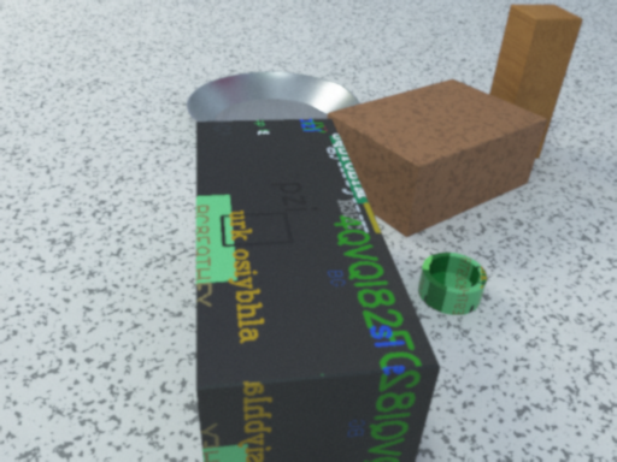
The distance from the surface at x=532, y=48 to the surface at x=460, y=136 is 100 millimeters.
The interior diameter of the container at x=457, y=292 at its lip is 29 millimeters.
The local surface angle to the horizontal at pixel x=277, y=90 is 40 degrees.
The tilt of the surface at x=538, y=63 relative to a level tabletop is 90 degrees.
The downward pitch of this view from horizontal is 36 degrees.
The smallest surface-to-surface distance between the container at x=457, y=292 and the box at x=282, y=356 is 43 millimeters.
